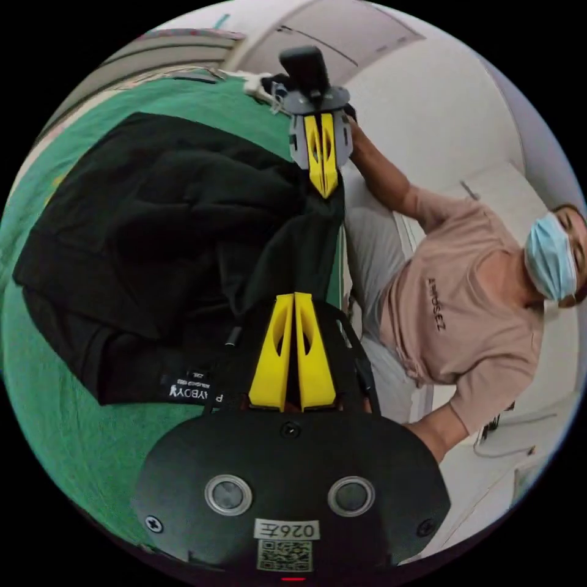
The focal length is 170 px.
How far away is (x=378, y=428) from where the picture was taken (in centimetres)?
4.5

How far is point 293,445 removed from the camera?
0.136ft

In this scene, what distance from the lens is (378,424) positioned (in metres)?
0.046

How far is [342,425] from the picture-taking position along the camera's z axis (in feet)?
0.153

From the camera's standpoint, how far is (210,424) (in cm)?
4.5

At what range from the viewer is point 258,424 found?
4.7 centimetres

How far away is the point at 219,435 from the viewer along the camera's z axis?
0.042m

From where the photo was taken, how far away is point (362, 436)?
0.043m
